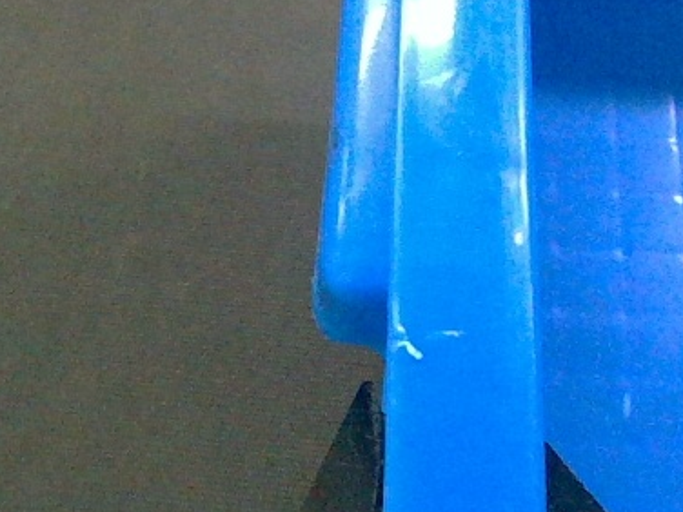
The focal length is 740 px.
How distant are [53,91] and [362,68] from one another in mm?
391

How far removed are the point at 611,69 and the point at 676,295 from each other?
0.287 ft

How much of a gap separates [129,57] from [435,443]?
424mm

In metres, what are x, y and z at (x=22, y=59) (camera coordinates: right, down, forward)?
(-0.189, -0.117, 0.437)

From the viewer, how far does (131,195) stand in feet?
1.277

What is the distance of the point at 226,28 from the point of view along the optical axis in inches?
18.10

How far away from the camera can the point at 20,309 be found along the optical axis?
0.347 metres

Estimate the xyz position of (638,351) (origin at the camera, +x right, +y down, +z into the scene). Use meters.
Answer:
(0.095, 0.030, 0.233)

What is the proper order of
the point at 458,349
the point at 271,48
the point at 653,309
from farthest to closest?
1. the point at 271,48
2. the point at 653,309
3. the point at 458,349

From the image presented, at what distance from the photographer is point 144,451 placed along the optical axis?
0.305 m

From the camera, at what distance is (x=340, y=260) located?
0.248 feet

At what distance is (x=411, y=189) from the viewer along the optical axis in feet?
0.237

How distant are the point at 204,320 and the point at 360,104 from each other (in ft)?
0.910

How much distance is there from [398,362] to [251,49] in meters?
0.408

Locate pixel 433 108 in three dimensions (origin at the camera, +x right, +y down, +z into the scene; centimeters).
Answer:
(0.9, -1.5, 7.5)

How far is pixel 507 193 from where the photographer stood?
7.2cm

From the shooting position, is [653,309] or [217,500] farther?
[217,500]

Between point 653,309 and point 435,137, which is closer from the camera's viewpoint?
point 435,137

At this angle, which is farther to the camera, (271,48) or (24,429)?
(271,48)

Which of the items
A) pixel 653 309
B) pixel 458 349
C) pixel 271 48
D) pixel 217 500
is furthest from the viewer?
pixel 271 48

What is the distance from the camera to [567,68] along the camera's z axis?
27.0 centimetres

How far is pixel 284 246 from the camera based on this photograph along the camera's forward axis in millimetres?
367

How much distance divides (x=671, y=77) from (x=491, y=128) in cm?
22.3
